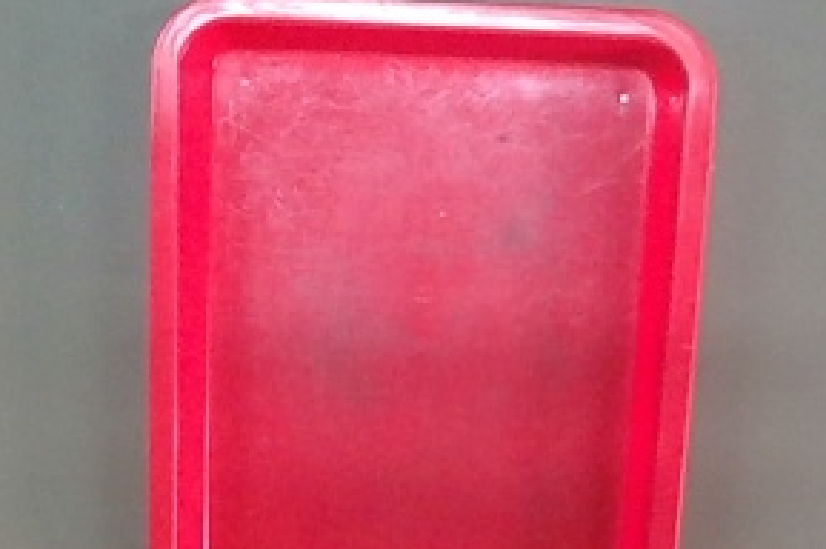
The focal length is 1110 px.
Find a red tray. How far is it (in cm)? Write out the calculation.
Position in the image: (427, 210)
Edge pixels: (154, 325), (694, 347)
Apparent span = sqrt((694 - 154)^2 + (347 - 325)^2) = 540 px
Actual span: about 26.4 cm
Distance = focal length * actual span / apparent span = 1110 * 26.4 / 540 = 54.3 cm
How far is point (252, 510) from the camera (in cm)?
58.4
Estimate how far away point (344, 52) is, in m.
0.545
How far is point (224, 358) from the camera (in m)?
0.571
